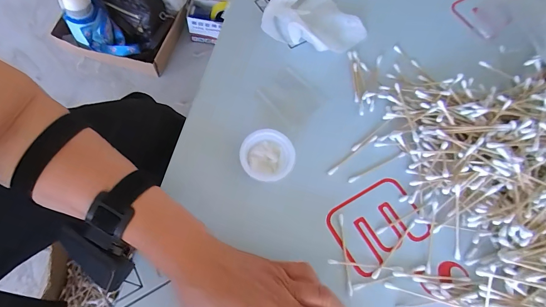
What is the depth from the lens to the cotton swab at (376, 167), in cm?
34.1
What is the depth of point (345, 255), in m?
0.305
